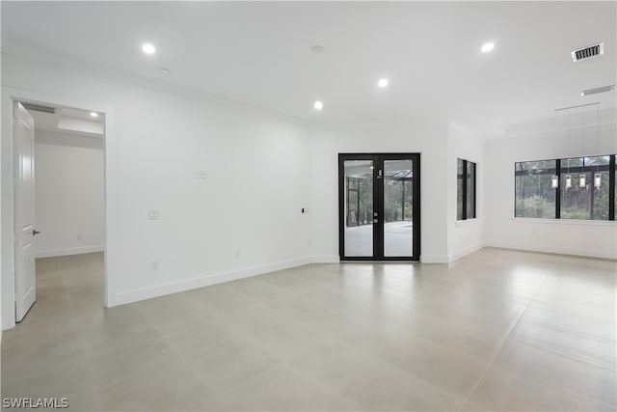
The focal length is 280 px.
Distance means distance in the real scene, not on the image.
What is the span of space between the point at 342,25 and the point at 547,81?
11.5ft

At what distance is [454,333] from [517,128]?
688cm

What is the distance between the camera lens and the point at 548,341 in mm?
2791

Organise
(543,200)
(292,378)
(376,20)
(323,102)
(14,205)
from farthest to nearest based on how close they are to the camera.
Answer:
(543,200) > (323,102) > (14,205) > (376,20) > (292,378)

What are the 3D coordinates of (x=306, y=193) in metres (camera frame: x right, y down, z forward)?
(-0.05, -0.27, 6.03)

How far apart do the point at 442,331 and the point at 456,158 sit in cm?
474

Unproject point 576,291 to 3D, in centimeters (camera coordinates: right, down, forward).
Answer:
(412, 132, 426)

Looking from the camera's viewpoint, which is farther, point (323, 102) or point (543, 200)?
point (543, 200)

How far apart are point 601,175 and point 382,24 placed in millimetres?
7131

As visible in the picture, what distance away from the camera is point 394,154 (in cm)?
619

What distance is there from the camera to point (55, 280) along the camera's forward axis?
482cm

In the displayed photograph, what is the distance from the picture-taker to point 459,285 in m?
4.57

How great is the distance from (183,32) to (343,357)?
11.6 ft

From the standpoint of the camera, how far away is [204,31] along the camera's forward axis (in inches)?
111

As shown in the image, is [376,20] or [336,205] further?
[336,205]

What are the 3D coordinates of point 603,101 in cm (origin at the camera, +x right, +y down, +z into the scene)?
(552, -195, 521)

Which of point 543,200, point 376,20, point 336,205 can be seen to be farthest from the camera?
point 543,200

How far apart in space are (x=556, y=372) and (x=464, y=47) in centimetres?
328

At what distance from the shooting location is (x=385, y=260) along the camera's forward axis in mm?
6207

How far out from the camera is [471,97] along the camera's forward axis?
15.6 ft

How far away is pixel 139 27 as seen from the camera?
2756 mm

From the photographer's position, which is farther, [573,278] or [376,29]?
[573,278]

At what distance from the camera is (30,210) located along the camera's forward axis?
374 cm
